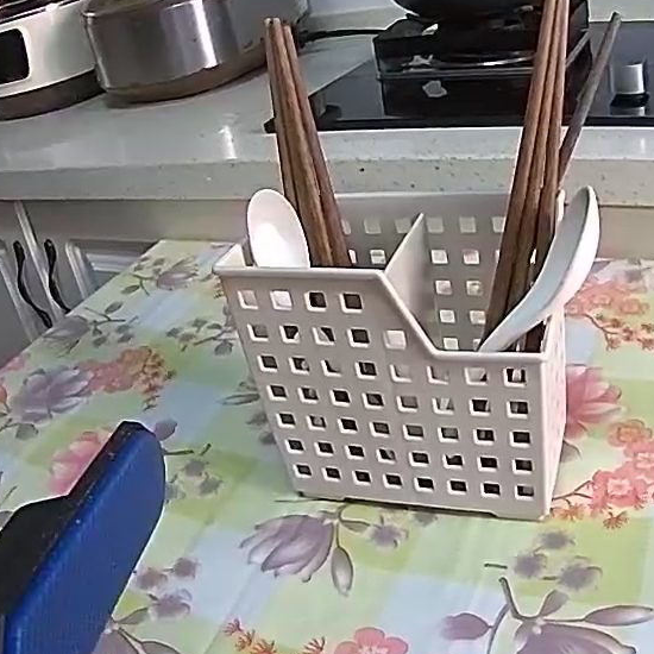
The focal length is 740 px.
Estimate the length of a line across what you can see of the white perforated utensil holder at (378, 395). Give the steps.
Actual size ≈ 16.1 cm
Edge pixels: (391, 195), (391, 504)
Size in the image = 504 - 195 = 309 px
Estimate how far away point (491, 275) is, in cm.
37.7
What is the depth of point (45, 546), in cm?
7.5
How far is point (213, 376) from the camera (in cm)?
51.1
